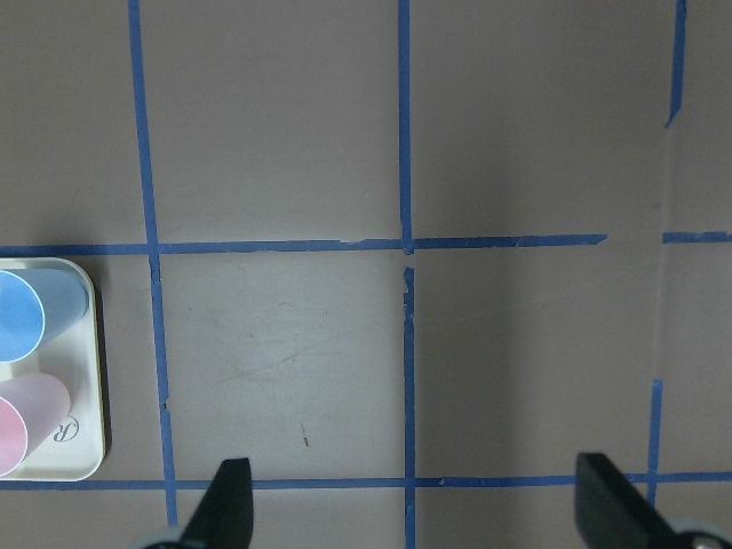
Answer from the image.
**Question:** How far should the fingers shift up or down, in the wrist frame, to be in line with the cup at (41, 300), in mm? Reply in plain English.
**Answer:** That's 9 mm up, gripper frame.

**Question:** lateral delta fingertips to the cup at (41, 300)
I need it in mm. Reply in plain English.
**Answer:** 277 mm left or so.

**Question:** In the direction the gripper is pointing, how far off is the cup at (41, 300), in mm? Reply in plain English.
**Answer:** Around 264 mm forward.

